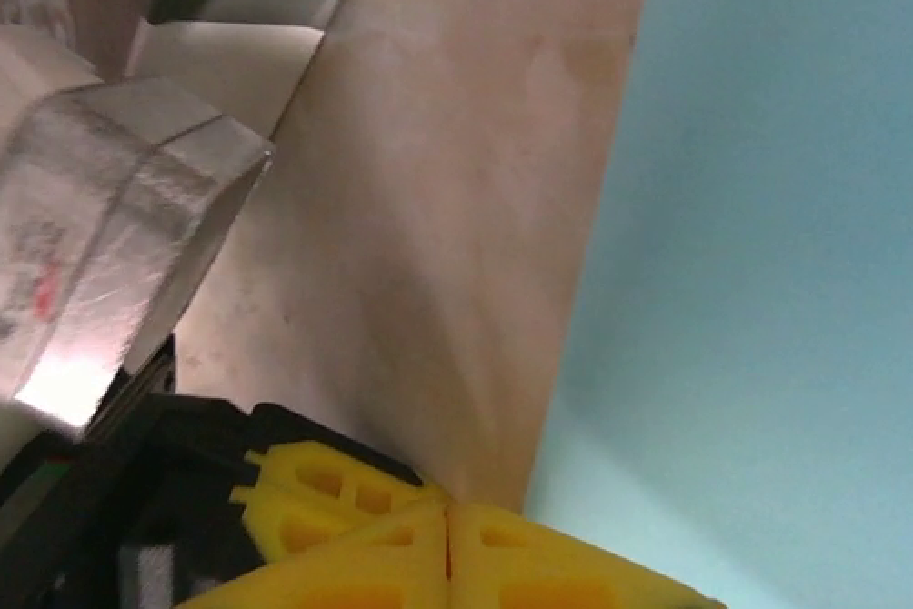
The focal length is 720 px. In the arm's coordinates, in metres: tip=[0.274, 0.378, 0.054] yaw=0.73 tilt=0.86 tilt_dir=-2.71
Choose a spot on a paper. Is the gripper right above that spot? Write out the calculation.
Paper: pixel (786, 428)
Where the gripper would land: (612, 446)
Offset right in the picture ≈ 0.027 m
Offset up in the picture ≈ 0.012 m
Picture right, in the arm's axes = (cos(yaw), sin(yaw)) = (cos(0.73), sin(0.73)) = (0.745, 0.667)
Picture up, in the arm's axes = (-sin(yaw), cos(yaw)) = (-0.667, 0.745)
Move = offset right × picture right + offset up × picture up = 0.027 × (0.745, 0.667) + 0.012 × (-0.667, 0.745) = (0.012, 0.027) m
Target = tip + move = (0.274, 0.378) + (0.012, 0.027) = (0.286, 0.405) m
Distance to move = √(0.012² + 0.027²) = 0.030 m
Lined up (within 0.02 m)? 0.030 ≥ 0.02, so no
